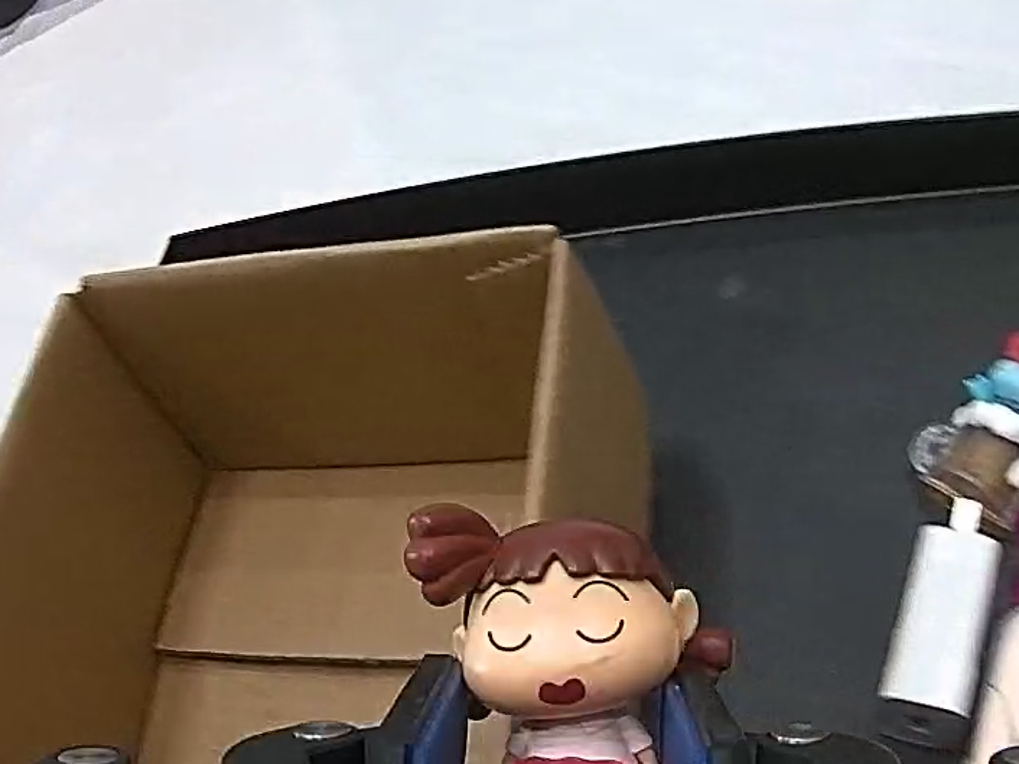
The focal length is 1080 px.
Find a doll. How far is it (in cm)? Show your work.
Pixel: (578, 623)
Edges: (466, 683), (677, 588)
Span in the image = sqrt((677 - 466)^2 + (683 - 588)^2) = 231 px
Physical span: about 2.9 cm
Distance from the camera = focal length * physical span / span in the image = 1080 * 2.9 / 231 = 13.6 cm
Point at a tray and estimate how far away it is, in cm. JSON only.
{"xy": [803, 291], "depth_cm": 34.8}
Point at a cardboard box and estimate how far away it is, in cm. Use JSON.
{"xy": [176, 571], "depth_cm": 34.2}
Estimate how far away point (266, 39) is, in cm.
55.3
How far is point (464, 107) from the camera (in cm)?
46.5
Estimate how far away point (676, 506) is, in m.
0.320
